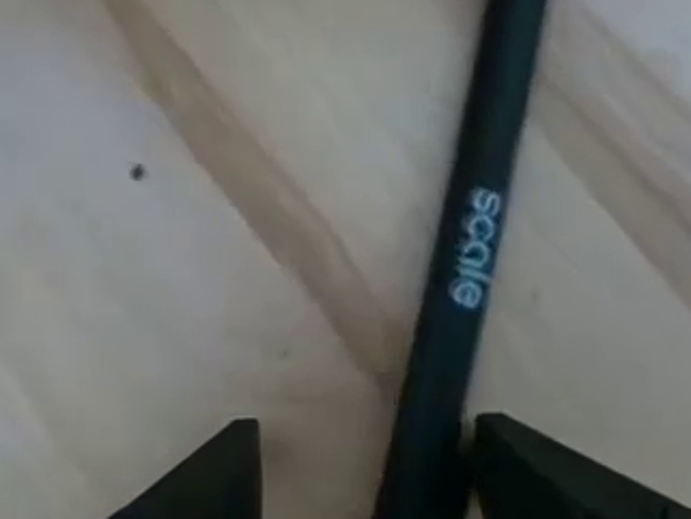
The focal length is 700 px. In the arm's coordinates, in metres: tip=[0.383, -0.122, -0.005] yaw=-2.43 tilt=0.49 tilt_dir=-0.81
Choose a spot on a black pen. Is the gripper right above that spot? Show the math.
Black pen: pixel (453, 332)
Spot straight below the gripper: (362, 437)
Gap right in the image ≈ 0.014 m
Gap up in the image ≈ 0.016 m
Image right, in the arm's axes = (cos(yaw), sin(yaw)) = (cos(-2.43), sin(-2.43)) = (-0.757, -0.653)
Image up, in the arm's axes = (-sin(yaw), cos(yaw)) = (0.653, -0.757)
Move = gap right × image right + gap up × image up = 0.014 × (-0.757, -0.653) + 0.016 × (0.653, -0.757) = (0.000, -0.021) m
New position = tip + move = (0.383, -0.122) + (0.000, -0.021) = (0.383, -0.143) m
Distance to move = √(0.000² + (-0.021)²) = 0.021 m
Lined up (within 0.02 m)? 0.021 ≥ 0.02, so no
